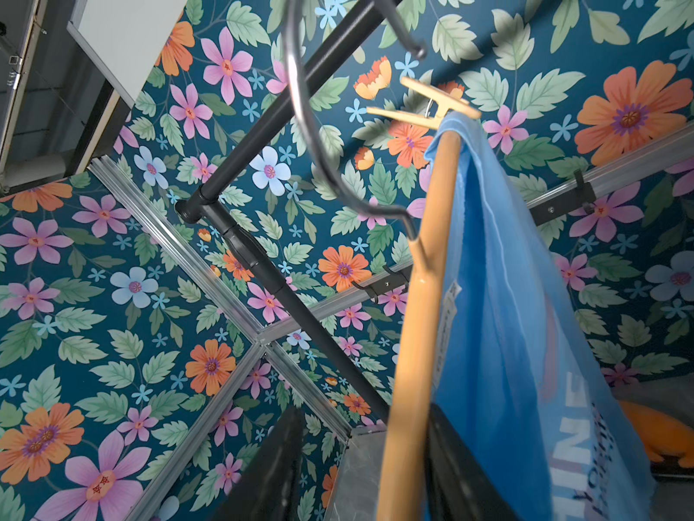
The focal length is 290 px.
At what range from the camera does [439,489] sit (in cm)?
6.7

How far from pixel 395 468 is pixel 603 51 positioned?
0.460 metres

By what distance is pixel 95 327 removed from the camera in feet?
1.879

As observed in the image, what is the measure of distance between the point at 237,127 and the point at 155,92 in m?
0.179

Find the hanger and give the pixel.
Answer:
(425, 270)

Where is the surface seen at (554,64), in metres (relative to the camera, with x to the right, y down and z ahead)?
(0.249, -0.219, 0.340)

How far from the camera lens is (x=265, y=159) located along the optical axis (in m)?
0.538

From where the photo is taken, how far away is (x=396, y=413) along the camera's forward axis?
86mm

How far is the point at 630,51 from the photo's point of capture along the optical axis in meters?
0.314

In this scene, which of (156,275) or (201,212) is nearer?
(201,212)

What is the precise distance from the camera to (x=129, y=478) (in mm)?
536

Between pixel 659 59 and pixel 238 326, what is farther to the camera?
pixel 238 326

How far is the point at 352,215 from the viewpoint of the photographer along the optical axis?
1.772 ft

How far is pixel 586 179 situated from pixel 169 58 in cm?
67.6

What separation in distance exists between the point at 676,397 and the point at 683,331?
11.1 centimetres

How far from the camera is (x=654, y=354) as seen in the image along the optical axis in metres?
0.495

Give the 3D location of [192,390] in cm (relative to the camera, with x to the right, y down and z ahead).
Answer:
(-34.3, 27.1, 66.5)

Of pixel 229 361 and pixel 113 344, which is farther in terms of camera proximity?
pixel 229 361
